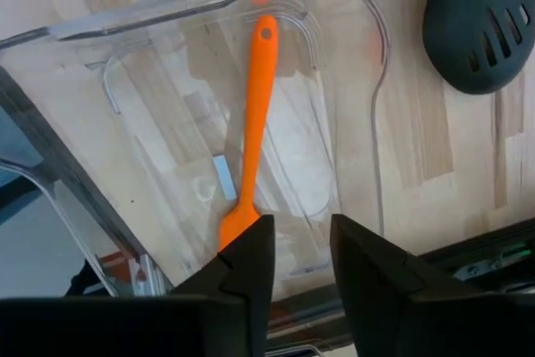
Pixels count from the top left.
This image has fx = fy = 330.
Q1. What left-right shift would put the TCP in line with the black slotted ladle? Use centimetres. Roughly is fine. Leave out the unit. Count right as positive.
A1. +11

Q2. Please report the distance between the lens and the orange spatula. Use centimetres. Roughly is fine. Leave out the unit.
A2. 24

Q3. how far till the fingertips are even with the black slotted ladle
Use centimetres. Roughly is fine. Leave out the unit.
A3. 12

Q4. Where is the black slotted ladle vertically relative to where my hand is pointing, in the wrist camera image? Use centimetres. Roughly is fine. Leave out the unit. Use signs: + is down.
A4. -6

Q5. Camera view: the orange spatula left or right of the gripper?
A5. left

